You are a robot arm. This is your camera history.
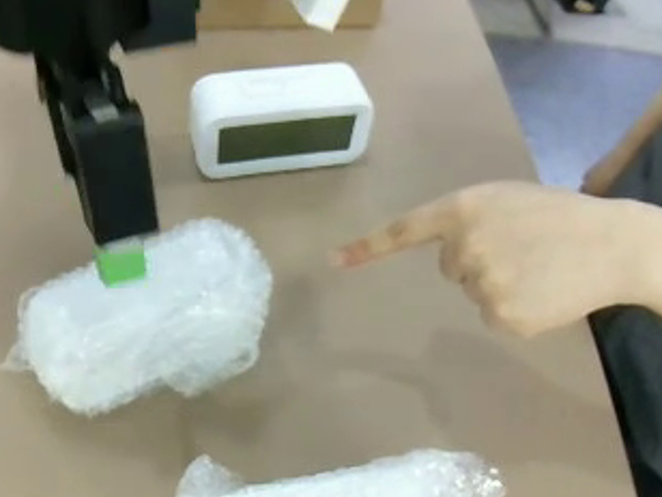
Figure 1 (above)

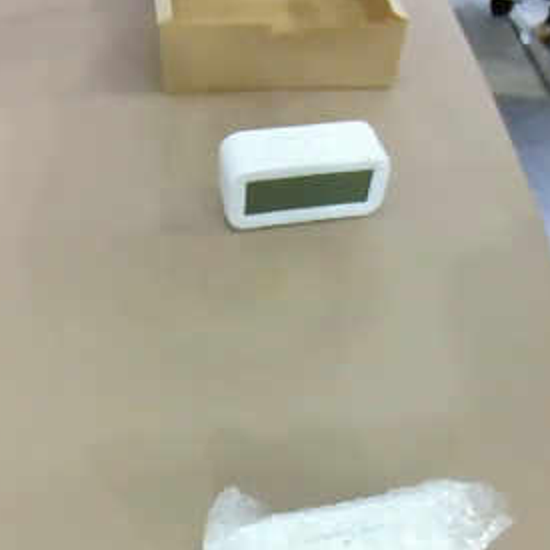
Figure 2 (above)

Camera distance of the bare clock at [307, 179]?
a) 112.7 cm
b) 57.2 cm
b

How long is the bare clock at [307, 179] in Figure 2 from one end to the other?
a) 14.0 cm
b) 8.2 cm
a

